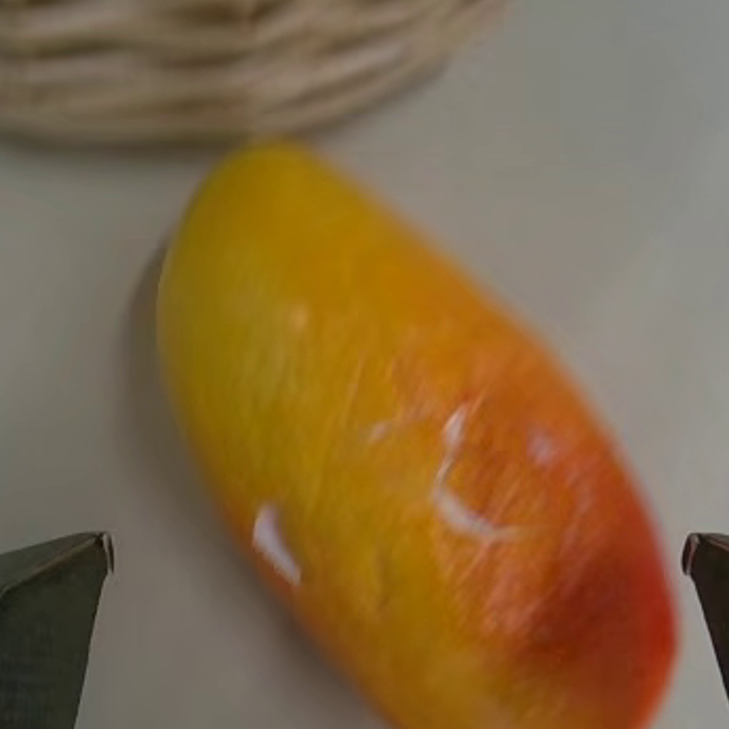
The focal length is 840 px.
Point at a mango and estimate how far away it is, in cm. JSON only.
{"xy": [411, 473], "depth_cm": 10.9}
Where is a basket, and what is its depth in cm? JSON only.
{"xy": [85, 62], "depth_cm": 13.3}
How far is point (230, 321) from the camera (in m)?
0.115
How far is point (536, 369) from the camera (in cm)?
12.2
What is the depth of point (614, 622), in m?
0.110
